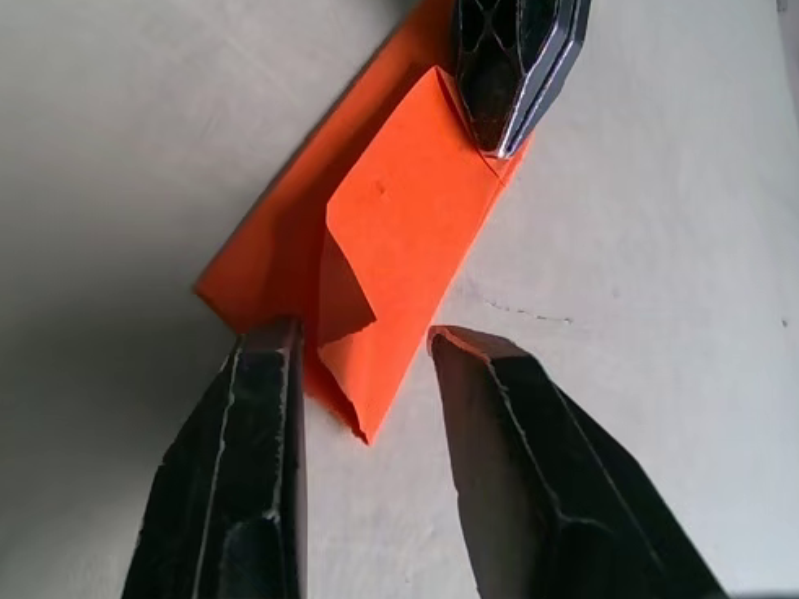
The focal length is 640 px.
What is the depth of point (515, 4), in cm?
13.8
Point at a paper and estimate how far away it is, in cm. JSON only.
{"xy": [353, 244], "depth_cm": 12.4}
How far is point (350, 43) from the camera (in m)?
0.144
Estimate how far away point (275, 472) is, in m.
0.063
